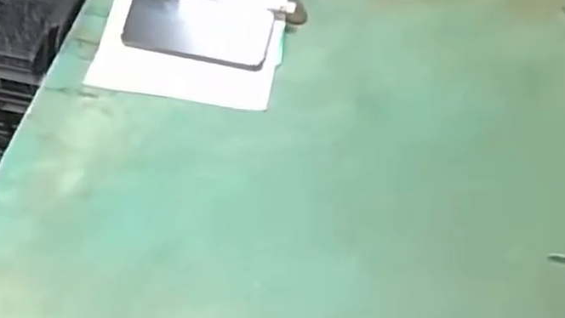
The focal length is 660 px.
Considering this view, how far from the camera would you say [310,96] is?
71.1 cm

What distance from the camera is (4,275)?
528 mm

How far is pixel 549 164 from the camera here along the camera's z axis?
65.5cm

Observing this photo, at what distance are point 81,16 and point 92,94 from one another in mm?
142

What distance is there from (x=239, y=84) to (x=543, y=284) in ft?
1.15

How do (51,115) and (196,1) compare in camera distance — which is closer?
(51,115)

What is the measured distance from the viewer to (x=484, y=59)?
75.1 cm

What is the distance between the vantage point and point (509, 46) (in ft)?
2.52

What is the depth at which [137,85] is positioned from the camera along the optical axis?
0.70 metres

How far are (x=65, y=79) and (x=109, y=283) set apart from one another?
26.4cm

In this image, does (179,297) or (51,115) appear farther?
(51,115)

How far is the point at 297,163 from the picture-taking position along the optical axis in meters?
0.66

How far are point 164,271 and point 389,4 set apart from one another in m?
0.45

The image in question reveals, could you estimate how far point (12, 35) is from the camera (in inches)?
39.12

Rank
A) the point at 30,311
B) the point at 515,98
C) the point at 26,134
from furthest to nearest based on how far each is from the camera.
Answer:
1. the point at 515,98
2. the point at 26,134
3. the point at 30,311

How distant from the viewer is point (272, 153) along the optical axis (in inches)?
25.88

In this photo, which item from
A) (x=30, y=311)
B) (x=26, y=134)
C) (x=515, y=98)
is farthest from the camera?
(x=515, y=98)

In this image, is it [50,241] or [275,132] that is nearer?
[50,241]

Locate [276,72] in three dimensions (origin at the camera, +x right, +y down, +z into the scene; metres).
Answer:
(-0.008, -0.095, 0.726)

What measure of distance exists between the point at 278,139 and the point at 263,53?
0.387ft

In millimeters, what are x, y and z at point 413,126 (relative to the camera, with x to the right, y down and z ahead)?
(132, -33, 692)

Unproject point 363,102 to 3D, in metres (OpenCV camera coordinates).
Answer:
(0.085, -0.060, 0.712)

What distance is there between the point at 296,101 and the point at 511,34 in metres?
0.27
